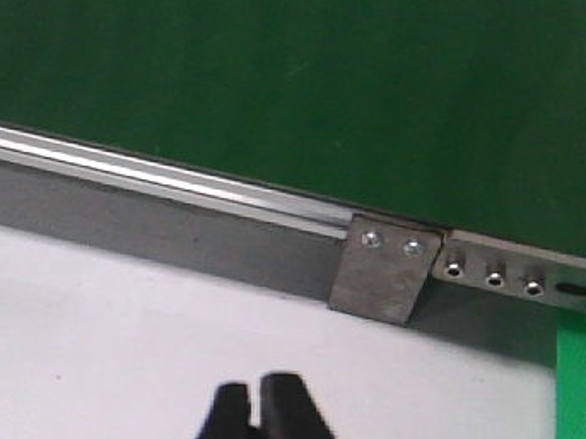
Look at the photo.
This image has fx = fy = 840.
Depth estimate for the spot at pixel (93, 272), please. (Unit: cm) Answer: 35.7
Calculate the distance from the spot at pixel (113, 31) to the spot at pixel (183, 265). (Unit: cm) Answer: 10.2
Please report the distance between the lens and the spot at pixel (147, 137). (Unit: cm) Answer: 31.2
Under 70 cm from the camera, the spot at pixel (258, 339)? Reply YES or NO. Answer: YES
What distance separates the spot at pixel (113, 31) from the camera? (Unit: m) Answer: 0.339
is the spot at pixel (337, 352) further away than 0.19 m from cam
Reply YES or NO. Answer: YES
